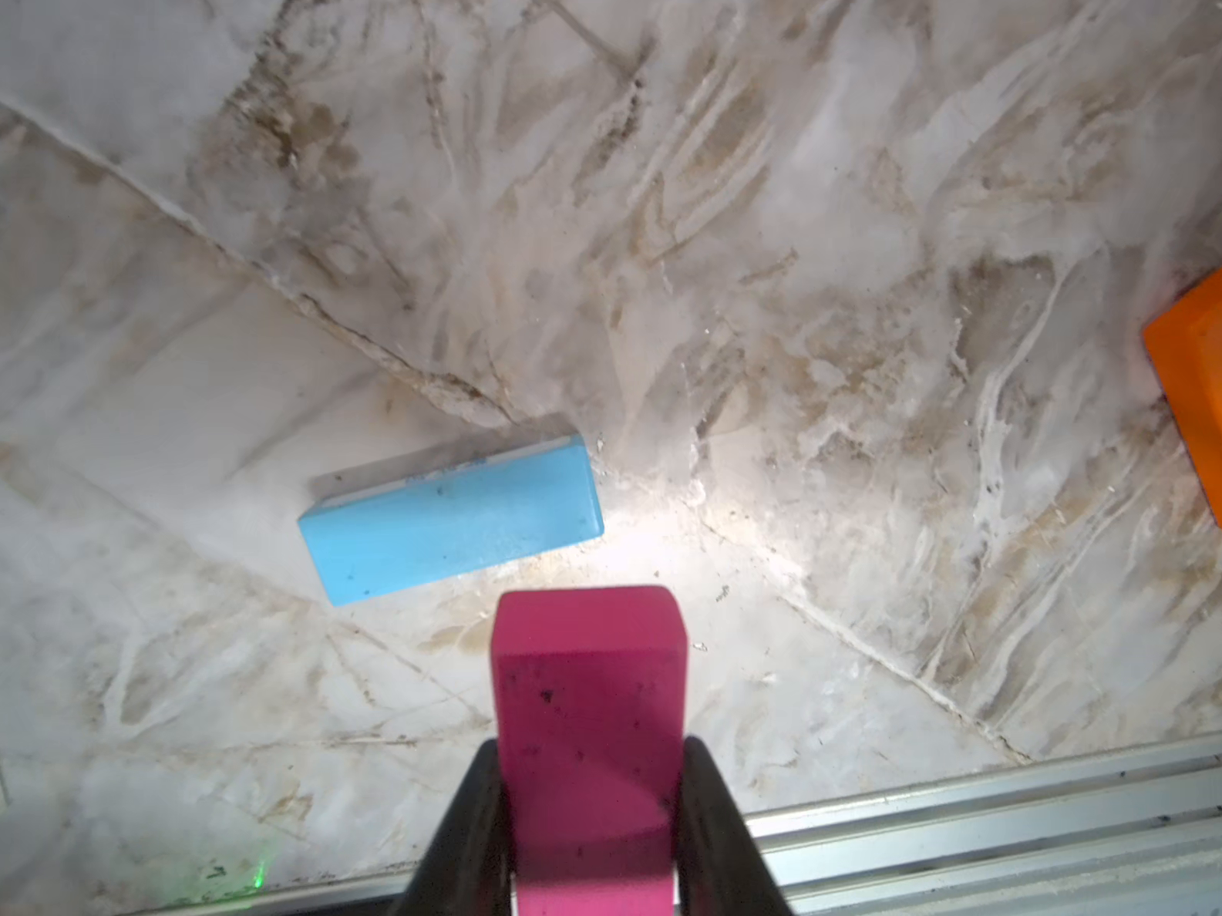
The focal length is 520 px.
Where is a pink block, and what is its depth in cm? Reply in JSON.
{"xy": [590, 648], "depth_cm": 7.5}
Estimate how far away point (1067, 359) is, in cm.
16.9
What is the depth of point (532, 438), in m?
0.162
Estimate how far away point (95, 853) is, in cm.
19.4
